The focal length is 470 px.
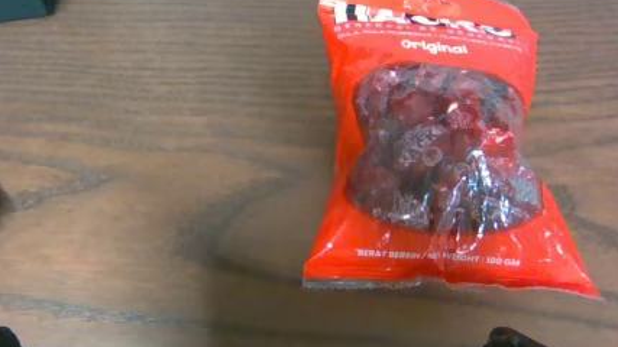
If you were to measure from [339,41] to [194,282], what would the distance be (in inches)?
5.16

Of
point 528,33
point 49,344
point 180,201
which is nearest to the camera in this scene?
point 49,344

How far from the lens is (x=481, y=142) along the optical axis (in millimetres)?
196

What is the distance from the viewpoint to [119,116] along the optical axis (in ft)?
0.730

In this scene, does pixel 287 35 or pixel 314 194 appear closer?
pixel 314 194

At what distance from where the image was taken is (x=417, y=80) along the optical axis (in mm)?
206

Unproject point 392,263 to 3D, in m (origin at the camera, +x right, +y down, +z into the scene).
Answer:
(0.032, 0.035, 0.186)

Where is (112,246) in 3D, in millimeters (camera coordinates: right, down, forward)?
(-86, 32, 196)

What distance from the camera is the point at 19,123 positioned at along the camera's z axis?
213mm

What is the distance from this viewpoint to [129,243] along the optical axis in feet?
0.650

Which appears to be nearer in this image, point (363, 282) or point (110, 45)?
point (363, 282)

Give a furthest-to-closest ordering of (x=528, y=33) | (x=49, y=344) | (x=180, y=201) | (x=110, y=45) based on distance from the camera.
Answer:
(x=528, y=33), (x=110, y=45), (x=180, y=201), (x=49, y=344)

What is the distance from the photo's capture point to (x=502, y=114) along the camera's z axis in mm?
203

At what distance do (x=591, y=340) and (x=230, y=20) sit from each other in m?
0.229

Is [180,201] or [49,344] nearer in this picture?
[49,344]

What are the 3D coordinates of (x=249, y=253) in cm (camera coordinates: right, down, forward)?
(-2.6, 3.5, 20.5)

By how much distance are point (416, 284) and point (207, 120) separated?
0.121 m

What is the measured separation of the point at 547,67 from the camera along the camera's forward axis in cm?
27.2

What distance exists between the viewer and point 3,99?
0.217 metres

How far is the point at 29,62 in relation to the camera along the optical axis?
22.7 centimetres

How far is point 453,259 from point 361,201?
0.042 meters

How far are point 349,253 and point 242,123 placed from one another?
0.087 metres

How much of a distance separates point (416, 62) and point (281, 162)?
0.074 metres
